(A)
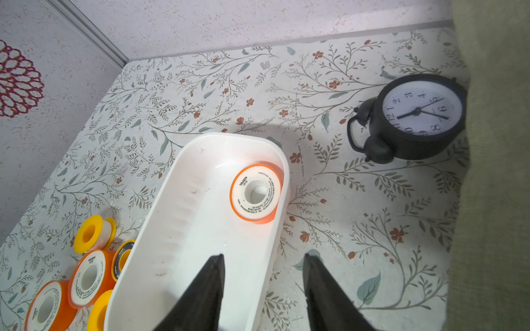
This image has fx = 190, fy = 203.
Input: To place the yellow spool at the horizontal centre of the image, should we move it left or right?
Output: right
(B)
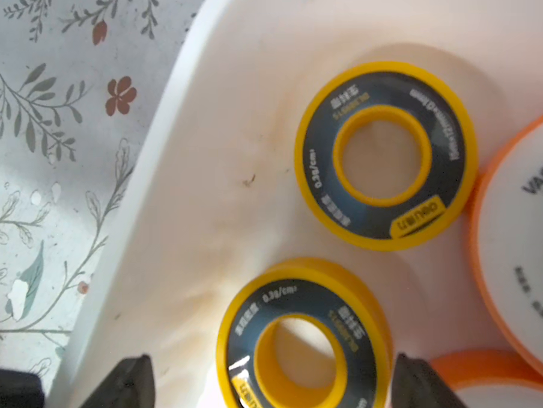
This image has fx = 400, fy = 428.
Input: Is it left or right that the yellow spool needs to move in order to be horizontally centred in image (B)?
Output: left
